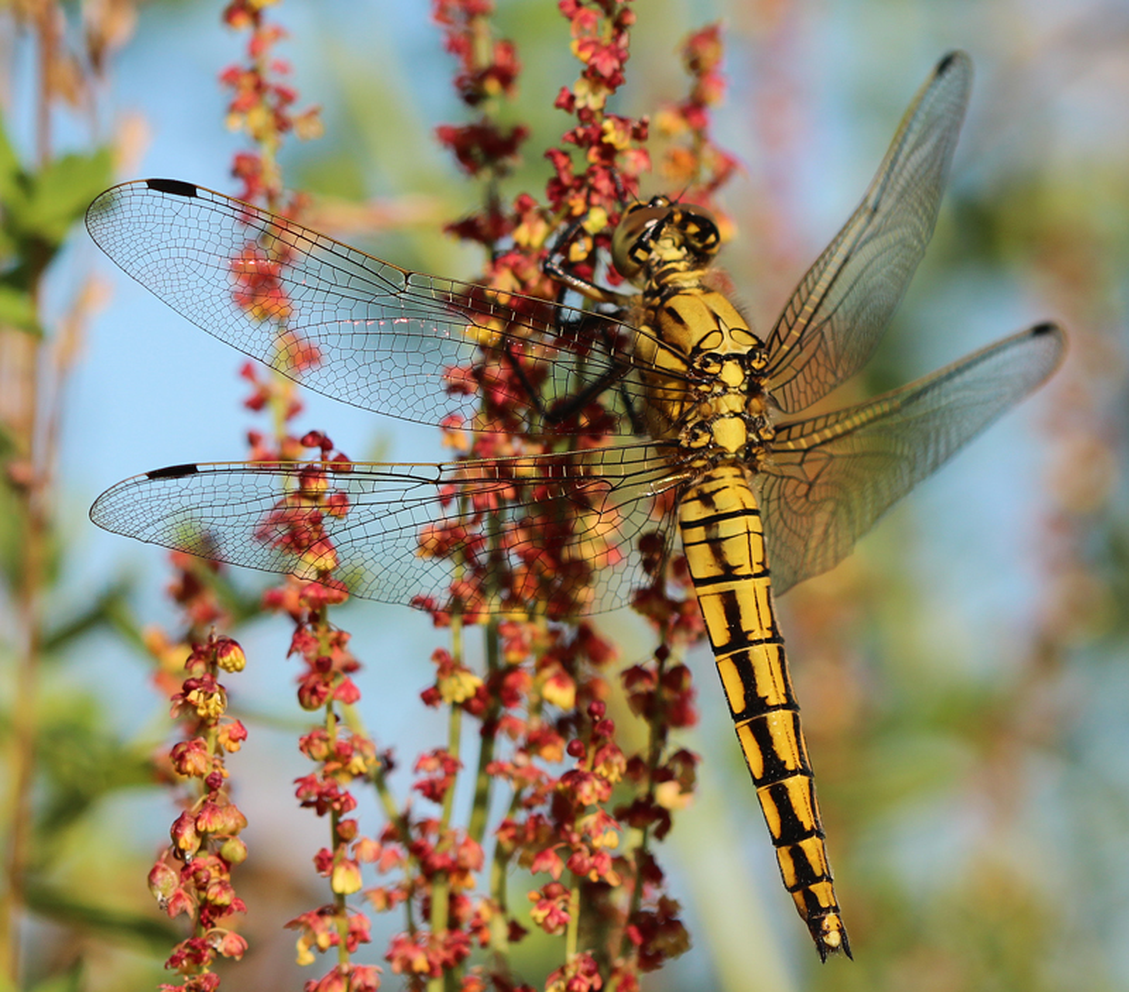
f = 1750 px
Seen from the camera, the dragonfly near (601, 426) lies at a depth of 11 centimetres.
